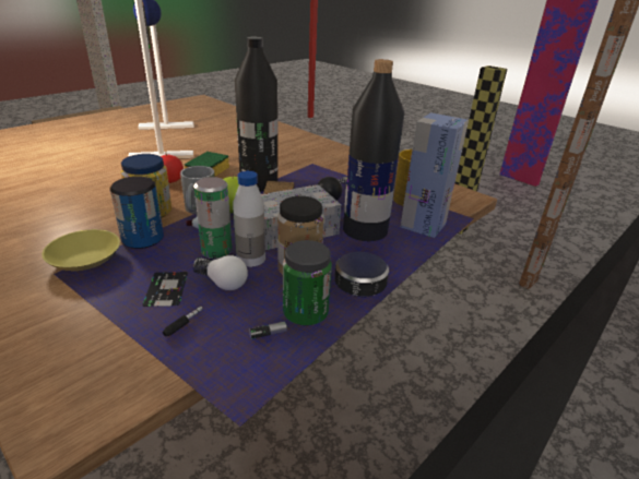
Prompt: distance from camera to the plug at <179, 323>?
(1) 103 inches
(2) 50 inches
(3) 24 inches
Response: (3)

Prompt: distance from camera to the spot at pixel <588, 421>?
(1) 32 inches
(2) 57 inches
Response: (2)

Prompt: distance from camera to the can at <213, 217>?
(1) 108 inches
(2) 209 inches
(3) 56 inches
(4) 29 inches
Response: (4)

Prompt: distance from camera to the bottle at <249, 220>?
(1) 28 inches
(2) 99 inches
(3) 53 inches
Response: (1)

